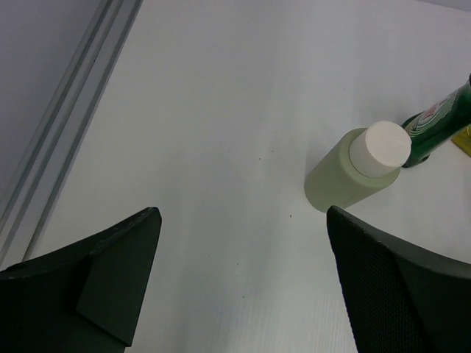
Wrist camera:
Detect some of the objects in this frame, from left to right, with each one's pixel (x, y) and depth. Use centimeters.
- light green bottle: [364, 162], 27.0 cm
- green glass bottle: [428, 129], 35.4 cm

